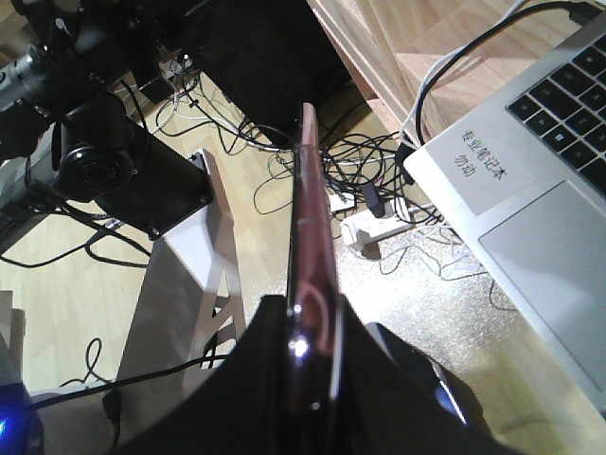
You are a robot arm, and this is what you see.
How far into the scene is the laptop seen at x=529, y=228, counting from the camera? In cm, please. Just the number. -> 34.2
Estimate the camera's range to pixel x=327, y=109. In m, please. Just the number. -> 1.578
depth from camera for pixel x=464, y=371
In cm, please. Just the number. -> 106.0
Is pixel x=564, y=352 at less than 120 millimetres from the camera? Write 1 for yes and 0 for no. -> 0
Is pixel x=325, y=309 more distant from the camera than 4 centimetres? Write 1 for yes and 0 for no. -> 1
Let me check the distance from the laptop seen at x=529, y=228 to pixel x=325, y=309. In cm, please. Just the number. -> 29.1
